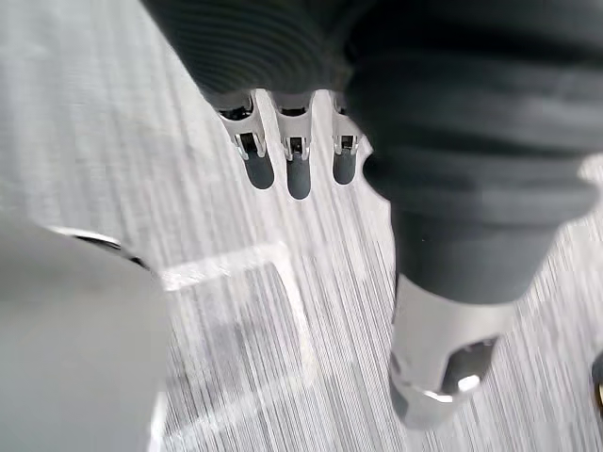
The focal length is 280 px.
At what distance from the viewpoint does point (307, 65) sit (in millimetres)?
62

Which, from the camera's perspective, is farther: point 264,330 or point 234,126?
point 264,330

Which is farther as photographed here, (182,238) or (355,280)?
(355,280)

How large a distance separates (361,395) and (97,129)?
0.689 metres

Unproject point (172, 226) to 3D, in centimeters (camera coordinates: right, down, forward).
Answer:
(-21.7, -1.4, 45.7)

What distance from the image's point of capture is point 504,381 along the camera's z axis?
2.861 feet

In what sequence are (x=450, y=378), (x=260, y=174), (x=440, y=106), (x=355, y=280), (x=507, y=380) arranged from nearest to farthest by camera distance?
1. (x=440, y=106)
2. (x=450, y=378)
3. (x=260, y=174)
4. (x=355, y=280)
5. (x=507, y=380)

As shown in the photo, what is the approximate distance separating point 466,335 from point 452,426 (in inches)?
35.15

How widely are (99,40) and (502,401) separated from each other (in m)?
1.291

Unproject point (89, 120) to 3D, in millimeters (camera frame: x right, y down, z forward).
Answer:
(-322, -170, 419)

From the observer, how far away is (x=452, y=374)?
0.240 feet

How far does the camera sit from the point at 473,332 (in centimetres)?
6.2

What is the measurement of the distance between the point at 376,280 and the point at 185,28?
0.657m

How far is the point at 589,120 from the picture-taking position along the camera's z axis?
0.137 ft

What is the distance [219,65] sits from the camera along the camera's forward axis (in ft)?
0.226

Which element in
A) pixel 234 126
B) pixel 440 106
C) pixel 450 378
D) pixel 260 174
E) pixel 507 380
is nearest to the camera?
pixel 440 106

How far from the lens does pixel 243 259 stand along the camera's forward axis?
513mm

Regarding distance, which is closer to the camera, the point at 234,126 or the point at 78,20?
the point at 234,126

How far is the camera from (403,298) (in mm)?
64

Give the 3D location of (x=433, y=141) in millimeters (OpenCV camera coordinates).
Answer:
(21, -15, 46)

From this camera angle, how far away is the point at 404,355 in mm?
76

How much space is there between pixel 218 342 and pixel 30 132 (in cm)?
40.2
